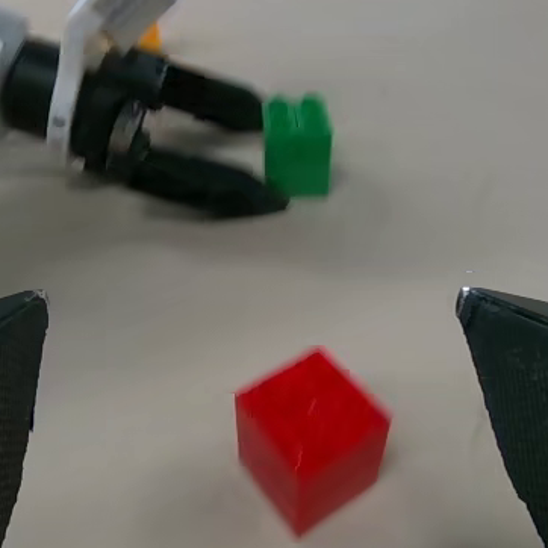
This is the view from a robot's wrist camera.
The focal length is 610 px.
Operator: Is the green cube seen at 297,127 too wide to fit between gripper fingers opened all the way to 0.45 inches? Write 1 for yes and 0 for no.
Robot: 1
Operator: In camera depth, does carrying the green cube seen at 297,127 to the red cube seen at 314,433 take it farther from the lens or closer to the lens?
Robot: closer
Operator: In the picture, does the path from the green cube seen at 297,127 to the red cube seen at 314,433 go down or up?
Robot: down
